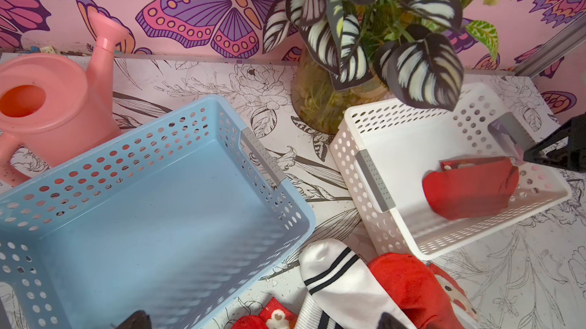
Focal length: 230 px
Q1. From the camera's perspective, should a hand pushing the white black-striped sock at <339, 278> sideways toward the gripper start on its right or left side?
A1. Right.

Q2. Which is horizontally closer to the left edge of the image, the white black-striped sock at <339, 278> or the pink watering can at <44, 102>?
A2. The pink watering can.

Q3. Would tapping the pink watering can at <44, 102> from the right move it closer to the middle of the image?
A3. No.

